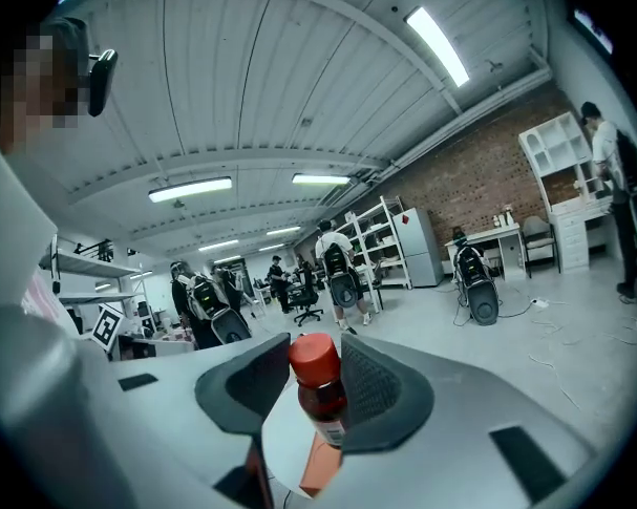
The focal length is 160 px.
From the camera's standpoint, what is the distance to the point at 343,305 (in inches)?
81.82

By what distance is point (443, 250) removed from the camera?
287.4cm

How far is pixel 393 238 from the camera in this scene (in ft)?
10.607

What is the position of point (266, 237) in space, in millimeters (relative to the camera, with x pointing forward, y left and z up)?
(5497, 1882, 608)

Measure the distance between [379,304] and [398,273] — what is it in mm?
1566

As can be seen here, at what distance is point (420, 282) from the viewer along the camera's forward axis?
288.2cm

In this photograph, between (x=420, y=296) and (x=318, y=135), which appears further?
(x=420, y=296)

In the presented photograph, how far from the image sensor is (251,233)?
17.293 ft

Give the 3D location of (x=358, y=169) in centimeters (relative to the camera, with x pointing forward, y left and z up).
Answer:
(358.0, -98.3, 209.3)

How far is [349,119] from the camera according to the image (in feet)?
6.446

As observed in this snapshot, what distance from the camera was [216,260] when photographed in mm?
4823

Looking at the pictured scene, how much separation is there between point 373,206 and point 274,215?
300.5 cm

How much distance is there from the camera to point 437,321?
5.299 feet

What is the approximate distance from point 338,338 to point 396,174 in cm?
379.6

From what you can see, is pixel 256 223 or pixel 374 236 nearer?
pixel 374 236

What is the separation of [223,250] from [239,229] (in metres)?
0.948

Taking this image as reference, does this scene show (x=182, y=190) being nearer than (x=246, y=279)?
Yes

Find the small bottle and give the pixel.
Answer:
(319, 388)
